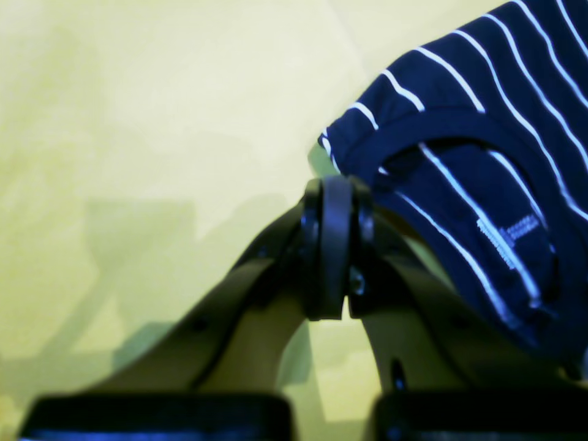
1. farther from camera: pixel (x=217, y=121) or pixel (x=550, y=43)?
pixel (x=550, y=43)
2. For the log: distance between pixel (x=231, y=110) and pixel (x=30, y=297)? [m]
0.128
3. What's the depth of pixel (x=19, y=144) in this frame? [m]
0.165
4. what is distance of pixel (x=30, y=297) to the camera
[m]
0.160
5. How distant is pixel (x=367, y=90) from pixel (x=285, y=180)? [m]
0.079
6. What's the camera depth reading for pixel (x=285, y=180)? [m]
0.183
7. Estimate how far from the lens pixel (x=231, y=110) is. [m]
0.184
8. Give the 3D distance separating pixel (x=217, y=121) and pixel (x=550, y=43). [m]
0.259
